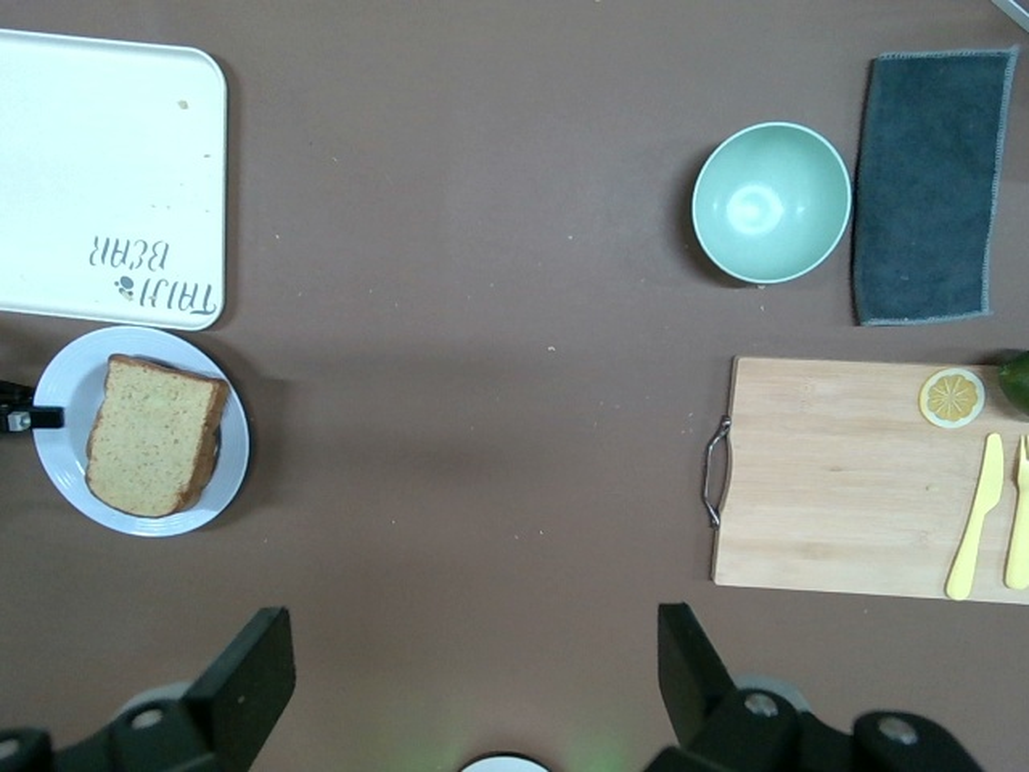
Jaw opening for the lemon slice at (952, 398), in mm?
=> about 60 millimetres
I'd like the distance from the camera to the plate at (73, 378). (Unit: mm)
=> about 639 millimetres
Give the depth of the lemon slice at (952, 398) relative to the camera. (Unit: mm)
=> about 582 millimetres
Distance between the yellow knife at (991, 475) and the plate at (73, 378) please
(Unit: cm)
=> about 92.3 centimetres
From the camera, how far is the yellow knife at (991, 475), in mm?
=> about 593 millimetres
